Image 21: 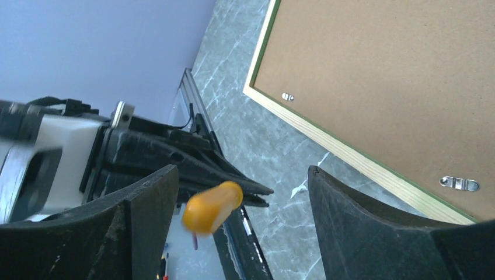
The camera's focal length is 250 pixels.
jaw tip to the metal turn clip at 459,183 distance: 0.16 metres
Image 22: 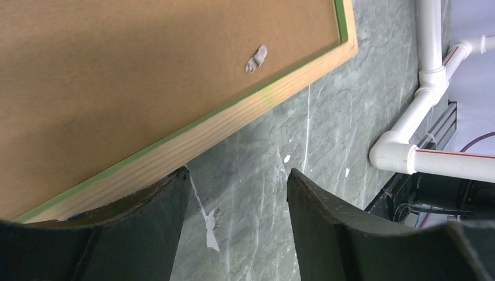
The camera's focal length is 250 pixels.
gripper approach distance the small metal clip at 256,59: 0.07 metres
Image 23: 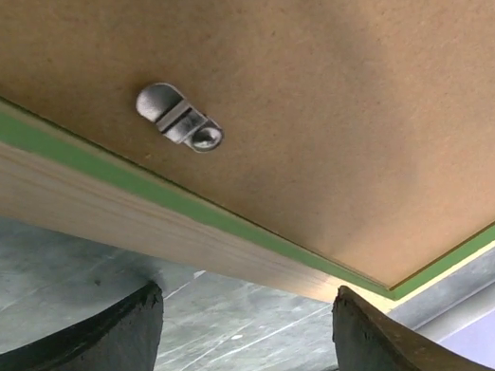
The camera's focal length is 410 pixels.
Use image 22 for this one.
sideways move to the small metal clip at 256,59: 0.01 metres to the right
